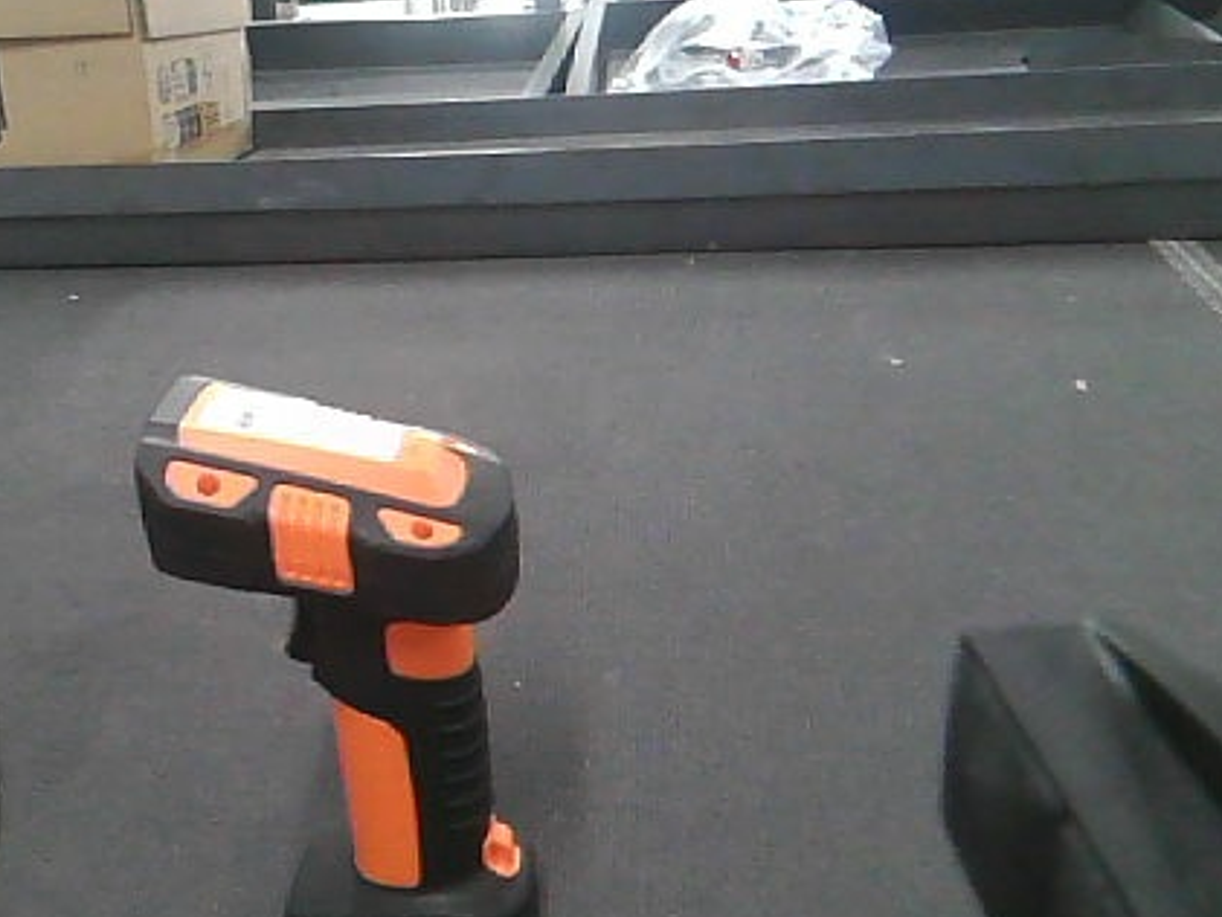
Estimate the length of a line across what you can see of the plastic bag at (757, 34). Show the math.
True size ≈ 27.3 cm
Opposite edges: (646, 40), (884, 28)
Apparent size = sqrt((884 - 646)^2 + (40 - 28)^2) = 238 px
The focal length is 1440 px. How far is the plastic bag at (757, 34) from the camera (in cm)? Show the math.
Depth = focal length * true size / apparent size = 1440 * 27.3 / 238 = 165.2 cm
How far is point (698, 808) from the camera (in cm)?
50.2
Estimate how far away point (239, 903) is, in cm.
48.0
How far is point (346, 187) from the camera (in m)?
1.008
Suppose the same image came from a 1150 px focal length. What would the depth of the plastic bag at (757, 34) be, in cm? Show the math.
Depth = focal length * true size / apparent size = 1150 * 27.3 / 238 = 131.9 cm
